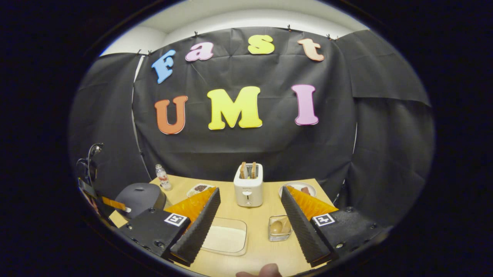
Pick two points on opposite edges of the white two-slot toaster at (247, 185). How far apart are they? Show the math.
True span ≈ 11.6 cm
Edges: (234, 185), (262, 185)
Apparent span = 262 - 234 = 28 px
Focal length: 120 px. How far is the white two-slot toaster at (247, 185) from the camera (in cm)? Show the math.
Depth = focal length × true span / apparent span = 120 × 11.6 / 28 = 49.7 cm
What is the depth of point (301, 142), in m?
0.795
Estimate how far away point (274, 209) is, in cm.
48.6
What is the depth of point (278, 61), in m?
0.712
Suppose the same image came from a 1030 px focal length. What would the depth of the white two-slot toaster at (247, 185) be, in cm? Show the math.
Depth = focal length × true span / apparent span = 1030 × 11.6 / 28 = 426.7 cm
